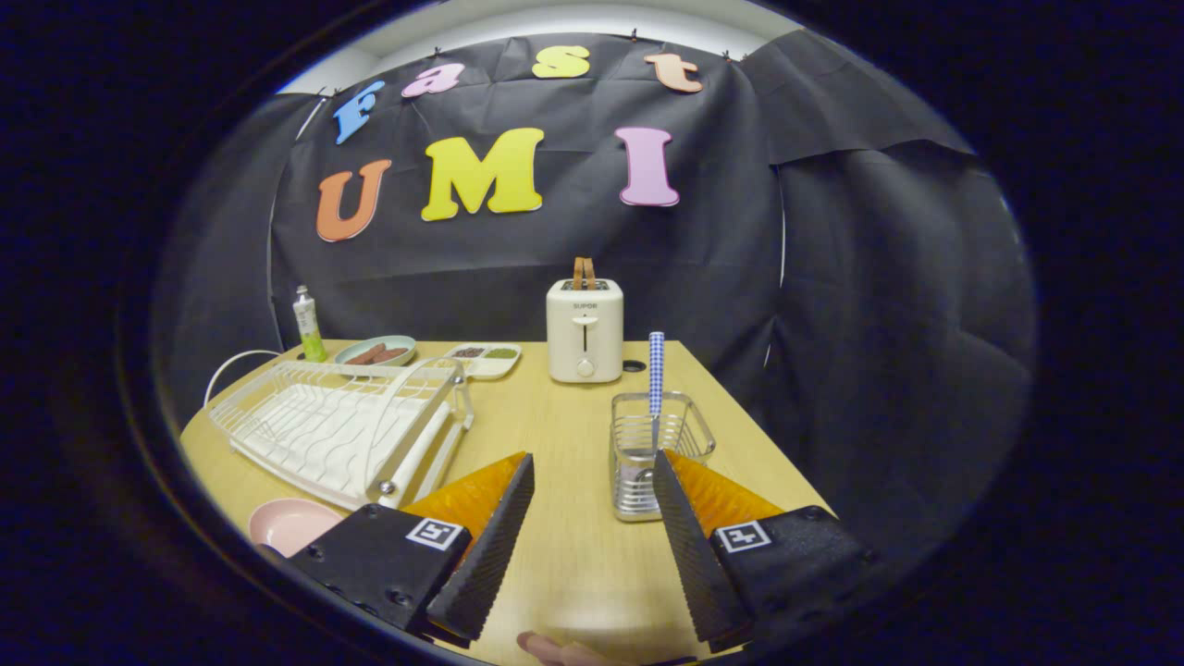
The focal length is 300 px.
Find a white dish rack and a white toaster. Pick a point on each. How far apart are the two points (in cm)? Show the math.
White dish rack: at (363, 440), depth ≈ 25.9 cm
White toaster: at (585, 311), depth ≈ 43.6 cm
Difference in the image plane ≈ 33.3 cm
Depth difference = 43.6 - 25.9 = 17.7 cm
Straight-line distance = √(difference in the image plane² + depth difference²) = √(33.3² + 17.7²) = 37.7 cm
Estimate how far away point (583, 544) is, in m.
0.187
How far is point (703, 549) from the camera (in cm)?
6.0
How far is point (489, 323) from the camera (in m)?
0.771
